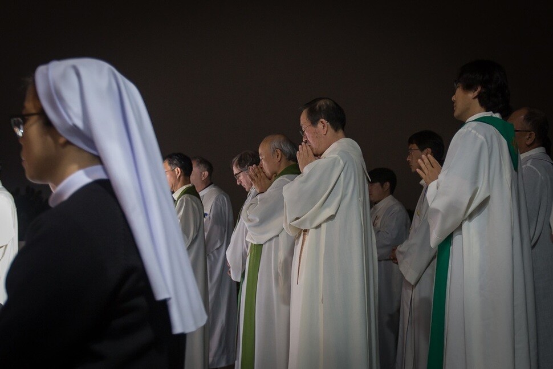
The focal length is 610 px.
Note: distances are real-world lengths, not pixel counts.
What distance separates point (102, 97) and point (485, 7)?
7.14 metres

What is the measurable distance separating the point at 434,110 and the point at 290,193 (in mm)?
4393

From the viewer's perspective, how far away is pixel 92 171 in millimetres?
1499

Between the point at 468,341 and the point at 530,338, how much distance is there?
37cm

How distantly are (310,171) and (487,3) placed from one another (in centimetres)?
503

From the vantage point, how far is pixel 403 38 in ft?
25.7

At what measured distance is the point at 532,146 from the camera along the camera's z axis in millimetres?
4219

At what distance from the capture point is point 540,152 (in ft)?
13.6

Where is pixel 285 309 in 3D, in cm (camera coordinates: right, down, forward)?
(7, 95, 466)

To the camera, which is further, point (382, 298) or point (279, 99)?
point (279, 99)

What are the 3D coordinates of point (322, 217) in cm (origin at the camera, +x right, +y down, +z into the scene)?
(28, 20, 375)

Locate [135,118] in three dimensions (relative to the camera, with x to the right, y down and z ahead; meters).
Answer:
(-0.35, -0.17, 1.54)

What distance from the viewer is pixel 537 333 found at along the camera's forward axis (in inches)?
145

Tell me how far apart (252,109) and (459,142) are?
5234mm

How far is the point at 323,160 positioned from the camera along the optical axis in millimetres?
3799

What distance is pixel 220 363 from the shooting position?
6.23 meters

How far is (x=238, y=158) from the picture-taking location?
6.04 m

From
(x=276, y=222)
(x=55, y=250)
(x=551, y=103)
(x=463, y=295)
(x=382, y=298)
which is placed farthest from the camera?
(x=551, y=103)

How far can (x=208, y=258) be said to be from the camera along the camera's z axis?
6523 millimetres

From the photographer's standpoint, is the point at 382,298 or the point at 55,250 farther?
the point at 382,298

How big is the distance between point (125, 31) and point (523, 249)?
21.8 ft

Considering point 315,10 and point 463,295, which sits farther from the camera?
point 315,10

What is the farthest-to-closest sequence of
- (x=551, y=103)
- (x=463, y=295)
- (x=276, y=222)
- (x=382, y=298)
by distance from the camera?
1. (x=551, y=103)
2. (x=382, y=298)
3. (x=276, y=222)
4. (x=463, y=295)
